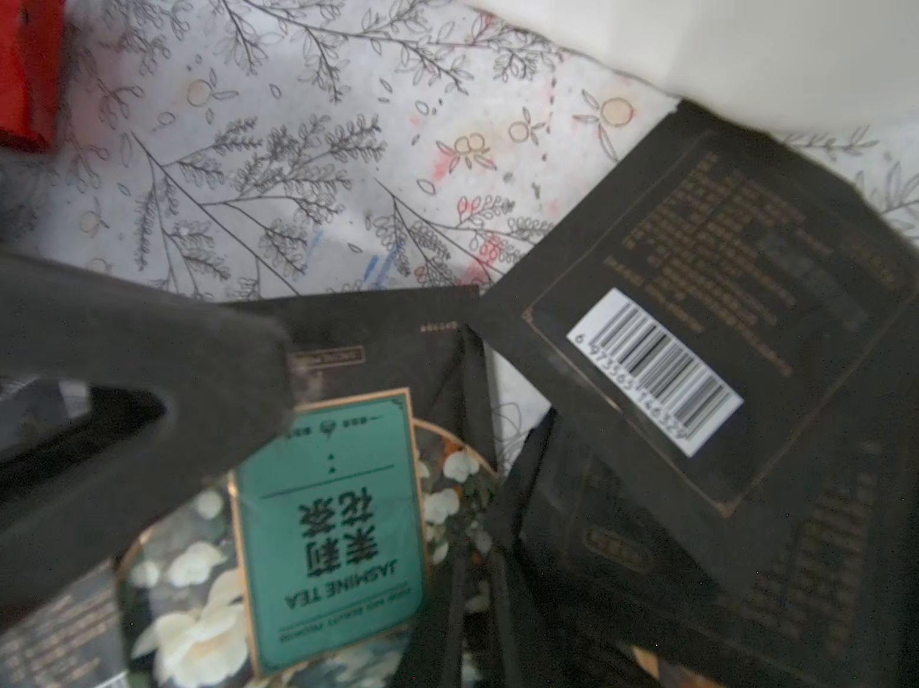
Estimate the barcode tea bag at column 719, row 308's real width, not how big it looks in the image. (in centimeters) Round it.

8 centimeters

